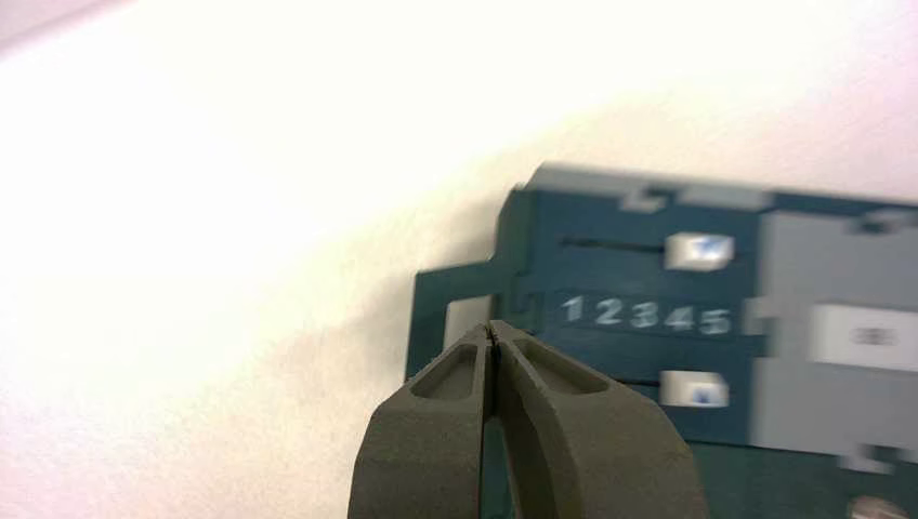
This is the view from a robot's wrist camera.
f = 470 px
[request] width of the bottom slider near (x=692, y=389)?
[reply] Approximately 0.6 inches
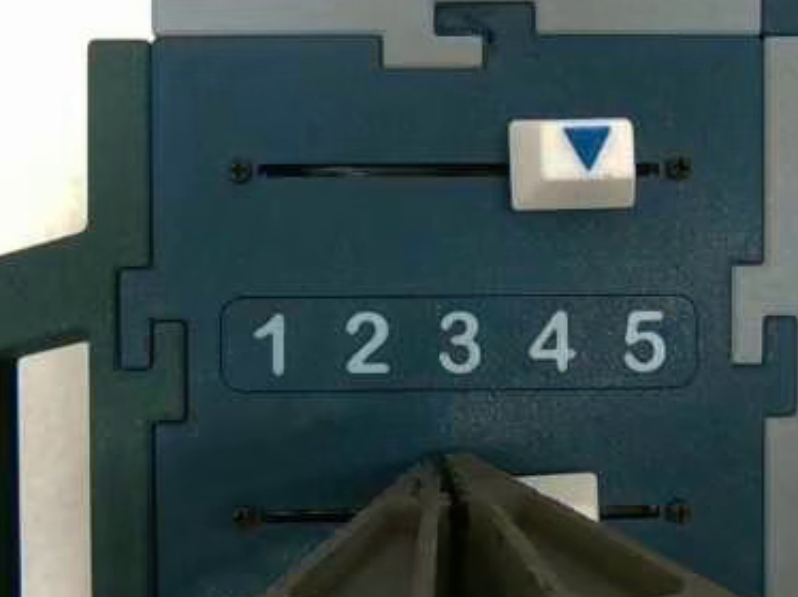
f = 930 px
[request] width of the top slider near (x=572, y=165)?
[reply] Approximately 0.7 inches
